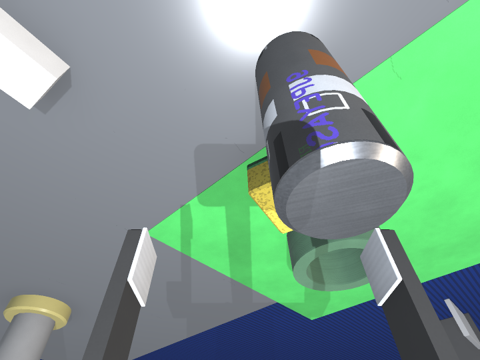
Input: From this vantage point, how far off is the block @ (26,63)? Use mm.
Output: Estimated at 181 mm.
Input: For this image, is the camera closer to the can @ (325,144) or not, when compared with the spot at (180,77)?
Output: Yes.
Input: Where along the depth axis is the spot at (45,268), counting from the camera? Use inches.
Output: About 15 in from the camera.
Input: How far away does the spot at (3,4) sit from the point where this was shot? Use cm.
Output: The depth is 18 cm.
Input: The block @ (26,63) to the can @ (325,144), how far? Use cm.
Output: About 20 cm.
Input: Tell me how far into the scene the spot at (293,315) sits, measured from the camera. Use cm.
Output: It's 214 cm away.
